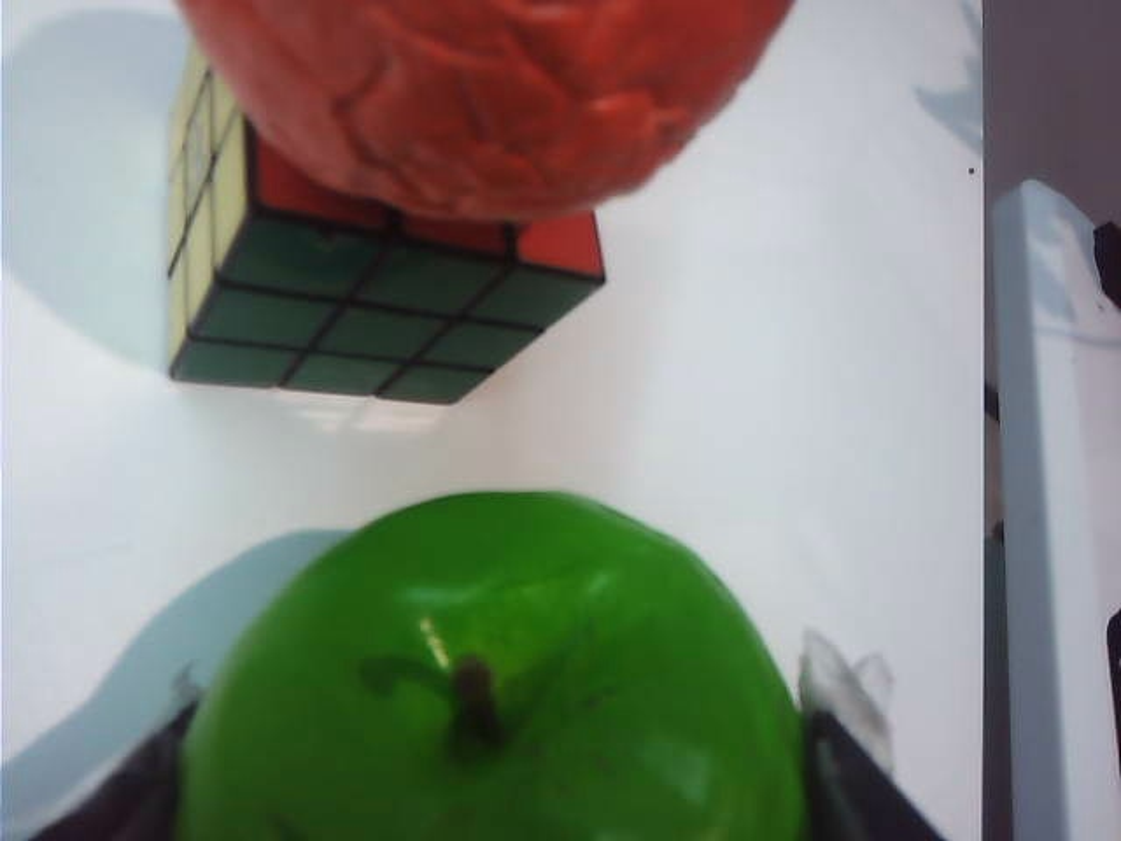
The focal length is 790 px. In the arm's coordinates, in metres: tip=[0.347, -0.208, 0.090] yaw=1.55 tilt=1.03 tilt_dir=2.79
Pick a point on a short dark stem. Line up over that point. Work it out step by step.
Short dark stem: at (473, 678)
Where the gripper would land: (497, 741)
Offset right in the picture ≈ -0.007 m
Offset up in the picture ≈ 0.006 m
Picture right, in the arm's axes = (cos(yaw), sin(yaw)) = (cos(1.55), sin(1.55)) = (0.021, 1.000)
Picture up, in the arm's axes = (-sin(yaw), cos(yaw)) = (-1.000, 0.021)
Move = offset right × picture right + offset up × picture up = -0.007 × (0.021, 1.000) + 0.006 × (-1.000, 0.021) = (-0.006, -0.007) m
New position = tip + move = (0.347, -0.208) + (-0.006, -0.007) = (0.341, -0.215) m
Length of the move = √((-0.006)² + (-0.007)²) = 0.009 m
Lined up already (within 0.02 m)? 0.009 < 0.02, so yes
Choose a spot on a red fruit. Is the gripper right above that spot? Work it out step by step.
Red fruit: at (468, 109)
Where the gripper would land: (497, 741)
Offset right in the picture ≈ -0.026 m
Offset up in the picture ≈ 0.050 m
Picture right, in the arm's axes = (cos(yaw), sin(yaw)) = (cos(1.55), sin(1.55)) = (0.021, 1.000)
Picture up, in the arm's axes = (-sin(yaw), cos(yaw)) = (-1.000, 0.021)
Move = offset right × picture right + offset up × picture up = -0.026 × (0.021, 1.000) + 0.050 × (-1.000, 0.021) = (-0.051, -0.025) m
New position = tip + move = (0.347, -0.208) + (-0.051, -0.025) = (0.296, -0.233) m
Length of the move = √((-0.051)² + (-0.025)²) = 0.057 m
Lined up (within 0.02 m)? 0.057 ≥ 0.02, so no
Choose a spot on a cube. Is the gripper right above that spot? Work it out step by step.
Cube: at (305, 288)
Where the gripper would land: (497, 741)
Offset right in the picture ≈ -0.030 m
Offset up in the picture ≈ 0.060 m
Picture right, in the arm's axes = (cos(yaw), sin(yaw)) = (cos(1.55), sin(1.55)) = (0.021, 1.000)
Picture up, in the arm's axes = (-sin(yaw), cos(yaw)) = (-1.000, 0.021)
Move = offset right × picture right + offset up × picture up = -0.030 × (0.021, 1.000) + 0.060 × (-1.000, 0.021) = (-0.061, -0.029) m
New position = tip + move = (0.347, -0.208) + (-0.061, -0.029) = (0.286, -0.237) m
Length of the move = √((-0.061)² + (-0.029)²) = 0.068 m
Lined up (within 0.02 m)? 0.068 ≥ 0.02, so no
